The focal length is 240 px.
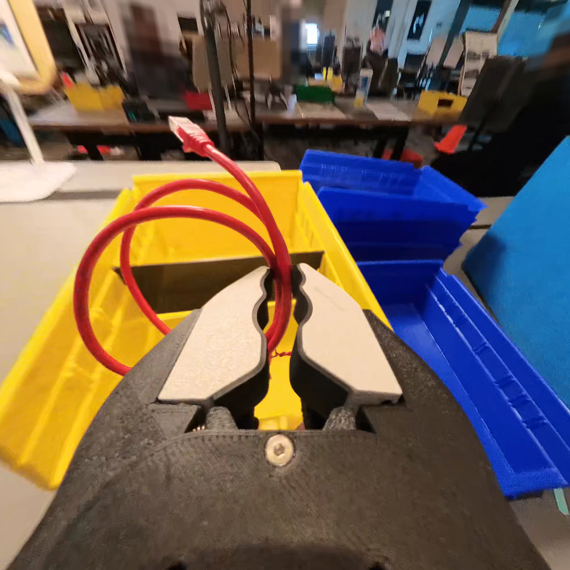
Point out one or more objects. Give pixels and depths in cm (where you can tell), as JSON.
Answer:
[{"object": "yellow bin", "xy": [46, 385], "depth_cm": 13.7}, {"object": "coiled red ethernet cord", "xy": [82, 280]}]

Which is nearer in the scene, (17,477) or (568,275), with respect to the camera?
(17,477)

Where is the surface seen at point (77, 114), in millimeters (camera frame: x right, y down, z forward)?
(-1264, -1038, 1456)

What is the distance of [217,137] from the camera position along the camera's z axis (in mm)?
1524

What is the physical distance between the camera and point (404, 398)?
0.06m

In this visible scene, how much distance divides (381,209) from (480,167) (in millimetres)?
1718

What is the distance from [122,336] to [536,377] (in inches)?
17.17

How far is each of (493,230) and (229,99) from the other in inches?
75.85

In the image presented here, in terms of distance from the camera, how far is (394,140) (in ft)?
8.54

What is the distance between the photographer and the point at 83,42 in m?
1.93

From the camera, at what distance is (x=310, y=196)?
0.923ft

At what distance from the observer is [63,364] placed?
0.15 m

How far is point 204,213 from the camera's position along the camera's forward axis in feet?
0.38

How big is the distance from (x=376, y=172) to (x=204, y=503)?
621 mm

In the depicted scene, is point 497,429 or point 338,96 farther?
point 338,96

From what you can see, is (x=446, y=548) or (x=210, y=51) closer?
(x=446, y=548)

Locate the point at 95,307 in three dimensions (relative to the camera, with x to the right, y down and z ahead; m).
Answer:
(-0.146, 0.017, 0.183)

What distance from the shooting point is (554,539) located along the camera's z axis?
0.833 feet
